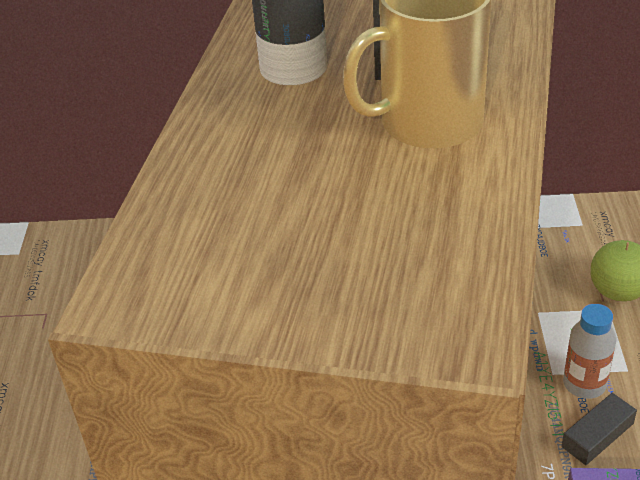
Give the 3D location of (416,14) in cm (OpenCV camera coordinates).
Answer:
(7.7, -17.9, 79.8)

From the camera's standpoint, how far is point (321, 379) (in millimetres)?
629

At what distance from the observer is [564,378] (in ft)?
3.408

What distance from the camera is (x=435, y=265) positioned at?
2.270 ft

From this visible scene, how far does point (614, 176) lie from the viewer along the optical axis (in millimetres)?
2401

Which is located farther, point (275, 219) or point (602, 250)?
point (602, 250)

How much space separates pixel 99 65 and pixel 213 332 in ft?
7.836

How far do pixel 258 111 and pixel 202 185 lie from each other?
0.103 m

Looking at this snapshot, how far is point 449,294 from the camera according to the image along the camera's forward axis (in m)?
0.671

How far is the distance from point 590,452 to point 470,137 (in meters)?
0.353

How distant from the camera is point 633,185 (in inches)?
93.42

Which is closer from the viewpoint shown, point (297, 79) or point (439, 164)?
point (439, 164)

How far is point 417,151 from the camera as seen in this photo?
0.788m

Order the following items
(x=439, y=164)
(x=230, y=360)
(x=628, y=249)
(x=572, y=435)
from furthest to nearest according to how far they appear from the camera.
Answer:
(x=628, y=249)
(x=572, y=435)
(x=439, y=164)
(x=230, y=360)

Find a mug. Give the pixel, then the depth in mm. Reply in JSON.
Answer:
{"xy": [427, 70], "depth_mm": 743}

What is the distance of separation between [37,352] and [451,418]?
631mm

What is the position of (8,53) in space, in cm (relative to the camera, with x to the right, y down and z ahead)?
(-92.5, -55.4, 298.7)

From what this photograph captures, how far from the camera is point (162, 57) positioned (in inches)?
114.96
